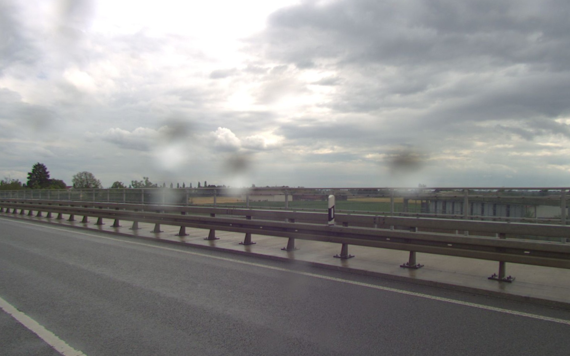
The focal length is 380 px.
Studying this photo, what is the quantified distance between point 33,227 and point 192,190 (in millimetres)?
6286

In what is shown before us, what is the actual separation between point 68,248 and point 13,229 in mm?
6554

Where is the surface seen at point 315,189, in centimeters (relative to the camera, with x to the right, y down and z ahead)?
(92, 33, 1173)

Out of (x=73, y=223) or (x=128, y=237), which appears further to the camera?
(x=73, y=223)

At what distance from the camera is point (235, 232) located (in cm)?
895

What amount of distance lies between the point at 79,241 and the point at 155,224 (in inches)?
83.9

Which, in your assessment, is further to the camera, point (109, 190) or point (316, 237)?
point (109, 190)

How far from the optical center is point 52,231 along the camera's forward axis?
12.6 m

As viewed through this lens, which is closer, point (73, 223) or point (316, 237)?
point (316, 237)

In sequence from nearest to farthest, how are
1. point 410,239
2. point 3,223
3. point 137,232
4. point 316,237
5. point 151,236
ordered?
point 410,239 < point 316,237 < point 151,236 < point 137,232 < point 3,223

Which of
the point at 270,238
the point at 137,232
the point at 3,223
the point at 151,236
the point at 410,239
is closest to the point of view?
the point at 410,239

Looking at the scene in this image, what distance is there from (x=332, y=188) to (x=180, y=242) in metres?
4.62

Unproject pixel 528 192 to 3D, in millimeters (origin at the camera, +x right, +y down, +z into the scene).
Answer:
(5133, 308, 8286)

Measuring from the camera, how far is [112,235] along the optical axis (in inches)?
452

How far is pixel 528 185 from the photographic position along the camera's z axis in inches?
326

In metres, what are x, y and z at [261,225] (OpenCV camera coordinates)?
(-0.54, 1.04, 8.48)

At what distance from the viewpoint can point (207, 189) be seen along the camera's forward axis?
49.0ft

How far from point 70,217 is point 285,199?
976 centimetres

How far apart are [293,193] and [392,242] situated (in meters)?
6.00

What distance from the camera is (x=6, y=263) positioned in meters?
7.20

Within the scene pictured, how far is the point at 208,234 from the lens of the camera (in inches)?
431

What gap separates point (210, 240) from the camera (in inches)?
381

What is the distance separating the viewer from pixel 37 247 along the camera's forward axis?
9217 millimetres
